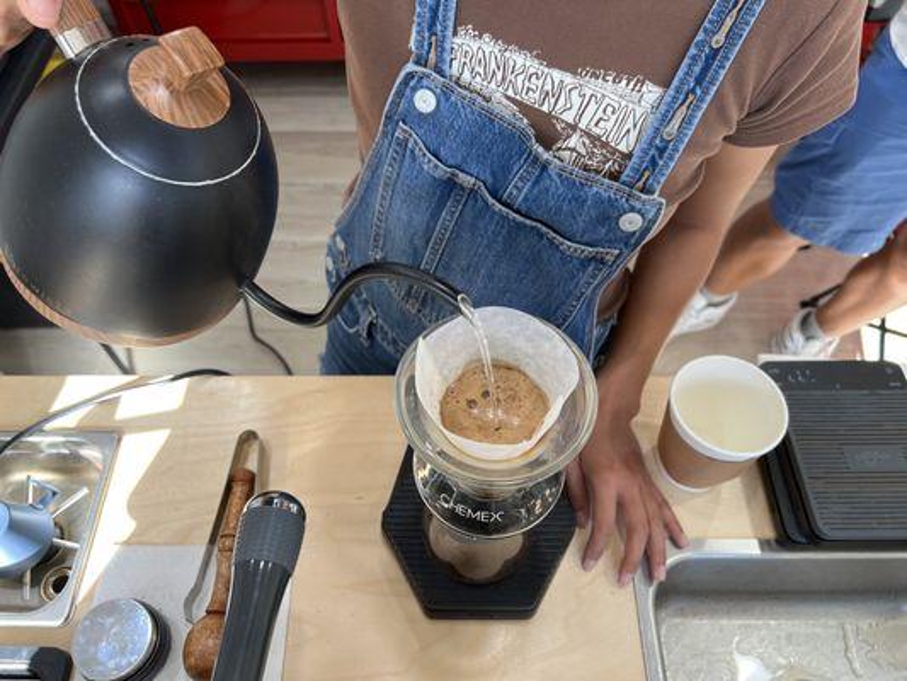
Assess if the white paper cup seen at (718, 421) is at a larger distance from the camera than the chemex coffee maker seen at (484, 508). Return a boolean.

true

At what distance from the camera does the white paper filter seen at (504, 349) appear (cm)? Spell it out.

seventy-two centimetres

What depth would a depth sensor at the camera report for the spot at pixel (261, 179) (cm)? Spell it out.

sixty-three centimetres

